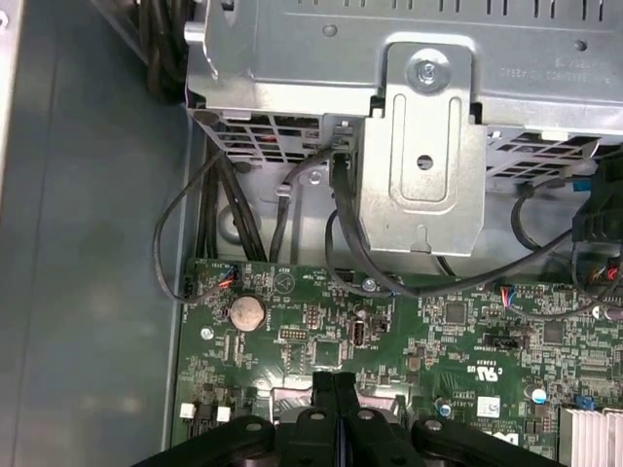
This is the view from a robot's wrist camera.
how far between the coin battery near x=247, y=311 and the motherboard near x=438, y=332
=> 11.3cm.
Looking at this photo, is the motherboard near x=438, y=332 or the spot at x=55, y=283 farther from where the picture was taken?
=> The motherboard near x=438, y=332.
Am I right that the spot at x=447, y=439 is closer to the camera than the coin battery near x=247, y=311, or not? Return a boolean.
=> True
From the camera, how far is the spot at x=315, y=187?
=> 24.7cm.
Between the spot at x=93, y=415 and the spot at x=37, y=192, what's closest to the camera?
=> The spot at x=37, y=192.
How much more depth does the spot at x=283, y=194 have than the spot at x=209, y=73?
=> 8.8cm.
